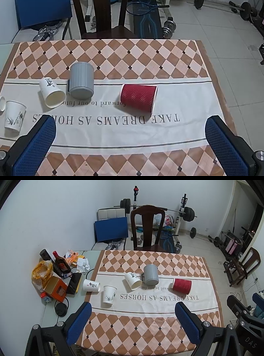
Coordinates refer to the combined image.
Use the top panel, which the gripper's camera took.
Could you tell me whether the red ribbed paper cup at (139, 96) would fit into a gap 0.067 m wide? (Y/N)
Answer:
N
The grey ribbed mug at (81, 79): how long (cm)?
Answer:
Maybe 10.7 cm.
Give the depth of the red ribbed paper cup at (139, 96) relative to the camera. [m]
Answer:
Around 0.449 m.
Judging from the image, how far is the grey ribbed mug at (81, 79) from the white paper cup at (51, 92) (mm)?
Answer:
Around 89 mm.
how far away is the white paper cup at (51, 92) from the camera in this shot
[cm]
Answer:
That's 43.9 cm.
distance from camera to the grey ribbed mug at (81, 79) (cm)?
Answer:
46.7 cm from the camera.
